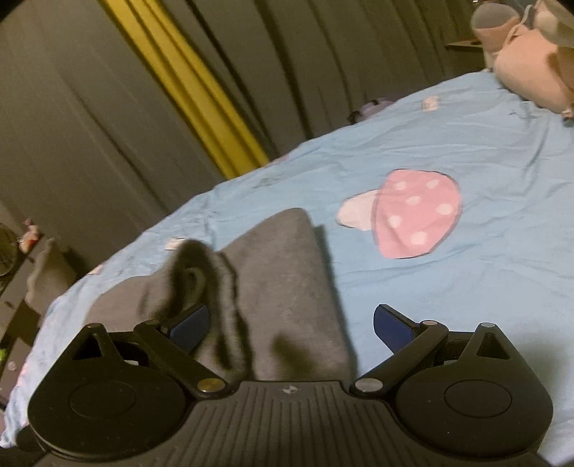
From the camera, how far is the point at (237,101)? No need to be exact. It's about 1.01 metres away.
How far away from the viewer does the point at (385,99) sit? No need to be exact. The camera is 1.00 metres from the point at (385,99).
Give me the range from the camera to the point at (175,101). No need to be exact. It's 0.97 metres away.
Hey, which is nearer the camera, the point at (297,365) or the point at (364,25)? Looks like the point at (297,365).
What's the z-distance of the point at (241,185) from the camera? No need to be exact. It's 0.52 metres away.
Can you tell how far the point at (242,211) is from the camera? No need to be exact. I'd say 0.42 metres.
